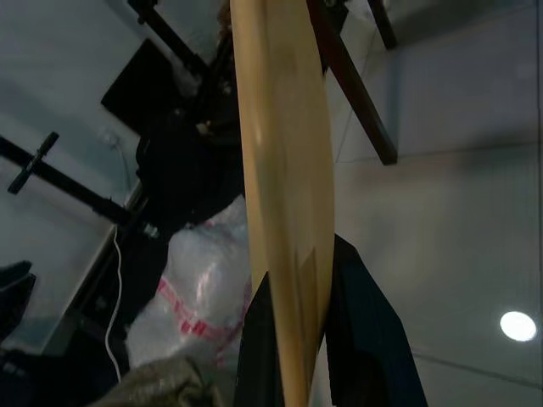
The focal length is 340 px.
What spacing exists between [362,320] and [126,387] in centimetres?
79.4

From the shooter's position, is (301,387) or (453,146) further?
(453,146)

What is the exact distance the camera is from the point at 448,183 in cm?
82.0

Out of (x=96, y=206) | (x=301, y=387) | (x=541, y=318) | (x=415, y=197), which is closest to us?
(x=301, y=387)

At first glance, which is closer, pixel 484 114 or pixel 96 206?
pixel 484 114

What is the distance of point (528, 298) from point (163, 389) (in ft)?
2.228

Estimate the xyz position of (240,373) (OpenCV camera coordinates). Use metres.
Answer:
(-0.006, 0.033, 0.064)

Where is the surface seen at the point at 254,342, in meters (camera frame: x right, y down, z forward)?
(-0.003, 0.029, 0.068)

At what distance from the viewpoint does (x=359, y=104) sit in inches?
31.91

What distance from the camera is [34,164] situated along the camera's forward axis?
1.157 m

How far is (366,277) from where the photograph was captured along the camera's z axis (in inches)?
3.05

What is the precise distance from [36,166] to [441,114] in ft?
4.219

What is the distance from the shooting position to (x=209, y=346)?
81.2 cm

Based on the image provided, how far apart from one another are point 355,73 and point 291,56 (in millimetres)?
773

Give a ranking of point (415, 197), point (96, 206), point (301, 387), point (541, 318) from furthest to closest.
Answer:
point (96, 206) > point (415, 197) > point (541, 318) > point (301, 387)

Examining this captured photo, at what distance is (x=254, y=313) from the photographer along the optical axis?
7.3 centimetres

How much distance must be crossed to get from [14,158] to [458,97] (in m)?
1.370

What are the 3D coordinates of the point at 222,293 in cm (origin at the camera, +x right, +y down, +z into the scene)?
(-11.6, 23.1, 82.7)

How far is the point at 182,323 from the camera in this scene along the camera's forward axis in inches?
32.36

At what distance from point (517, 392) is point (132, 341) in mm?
846

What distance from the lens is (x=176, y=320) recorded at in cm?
86.0

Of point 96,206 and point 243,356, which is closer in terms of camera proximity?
point 243,356

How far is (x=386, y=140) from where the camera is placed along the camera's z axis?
0.890m
